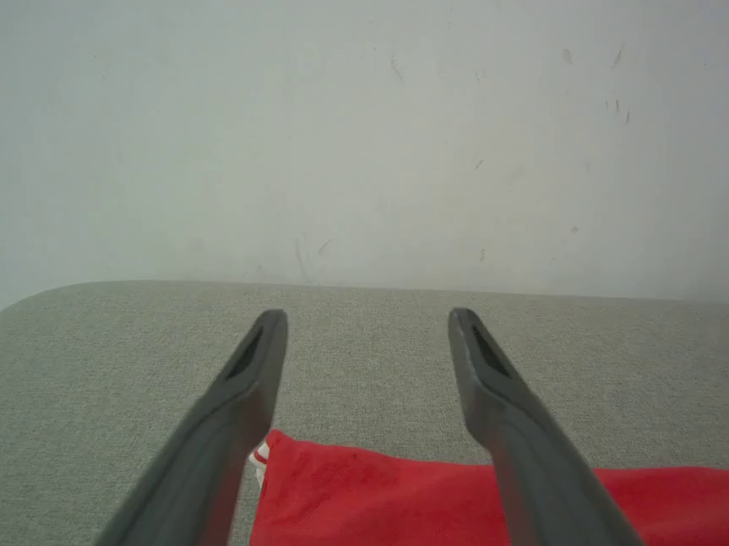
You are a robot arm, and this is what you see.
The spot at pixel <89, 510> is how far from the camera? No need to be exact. About 22 centimetres.
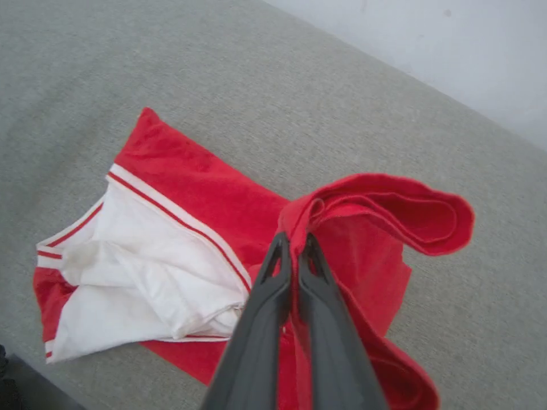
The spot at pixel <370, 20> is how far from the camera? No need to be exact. About 47 centimetres.
